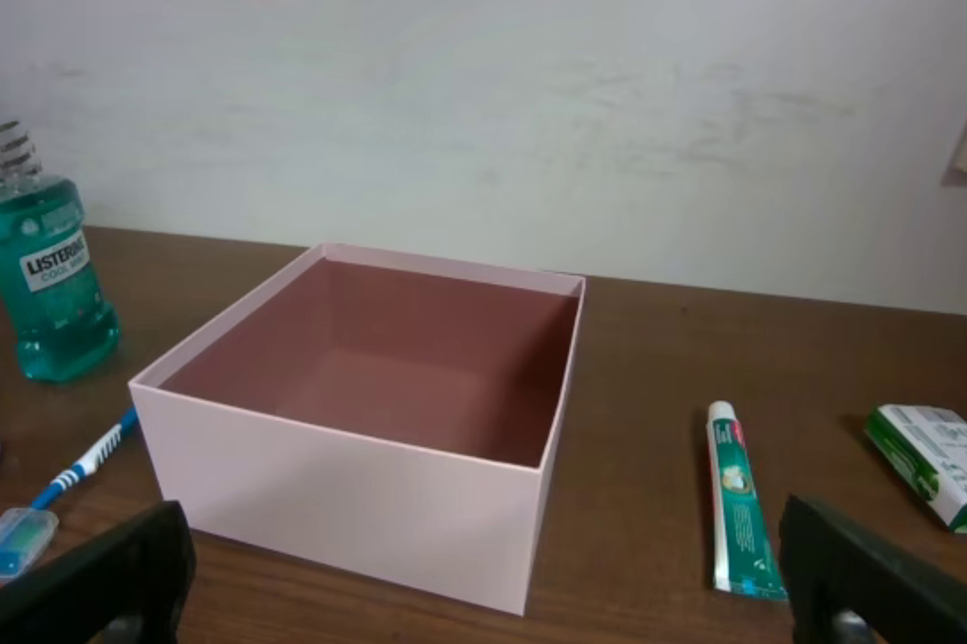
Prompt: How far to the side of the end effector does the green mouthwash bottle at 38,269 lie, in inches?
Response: left: 11.4

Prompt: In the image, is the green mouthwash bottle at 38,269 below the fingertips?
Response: no

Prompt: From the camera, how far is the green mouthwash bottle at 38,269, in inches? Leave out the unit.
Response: 15.0

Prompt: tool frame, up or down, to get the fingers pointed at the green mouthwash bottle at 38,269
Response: down

